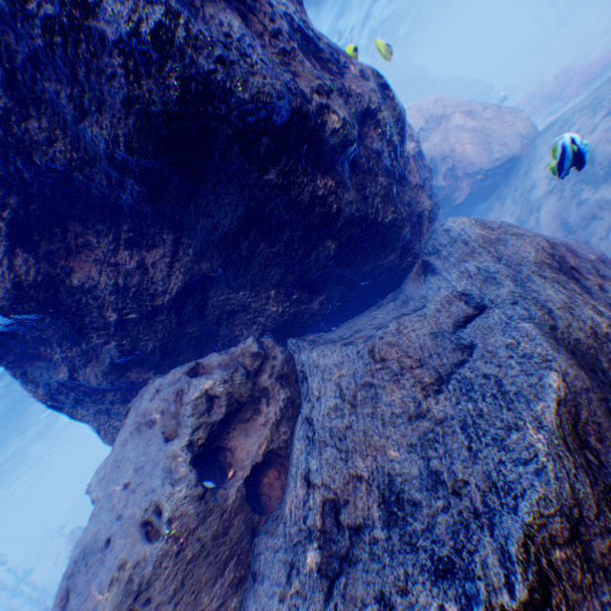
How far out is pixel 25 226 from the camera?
295 cm

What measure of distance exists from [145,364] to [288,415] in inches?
84.9

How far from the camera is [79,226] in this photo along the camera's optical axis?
3201mm

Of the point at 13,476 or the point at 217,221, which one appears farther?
the point at 13,476

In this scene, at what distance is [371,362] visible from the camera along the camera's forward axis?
3.63 m

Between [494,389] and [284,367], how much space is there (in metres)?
2.50

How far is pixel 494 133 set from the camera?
36.4ft

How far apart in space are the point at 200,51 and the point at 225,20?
1.22 feet

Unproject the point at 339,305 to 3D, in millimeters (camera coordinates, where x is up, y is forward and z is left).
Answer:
(-9, 5527, -613)

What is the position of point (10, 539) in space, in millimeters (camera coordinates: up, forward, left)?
(-56484, 73625, 71209)

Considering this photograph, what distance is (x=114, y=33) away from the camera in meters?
2.05

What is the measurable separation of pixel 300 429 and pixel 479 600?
7.29ft

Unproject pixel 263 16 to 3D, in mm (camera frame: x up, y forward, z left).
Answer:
(2686, 2842, 386)

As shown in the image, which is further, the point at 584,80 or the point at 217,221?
the point at 584,80

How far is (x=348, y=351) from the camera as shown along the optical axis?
3945mm

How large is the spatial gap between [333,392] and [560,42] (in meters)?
42.1

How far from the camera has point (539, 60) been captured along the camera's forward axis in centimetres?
3017

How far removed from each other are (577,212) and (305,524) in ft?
29.0

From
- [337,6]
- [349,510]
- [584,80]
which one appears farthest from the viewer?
[337,6]

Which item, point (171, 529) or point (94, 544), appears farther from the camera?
point (94, 544)

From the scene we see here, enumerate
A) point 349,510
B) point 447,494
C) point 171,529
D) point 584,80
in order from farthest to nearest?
point 584,80 > point 171,529 > point 349,510 > point 447,494

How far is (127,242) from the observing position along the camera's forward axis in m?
3.44

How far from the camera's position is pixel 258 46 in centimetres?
256
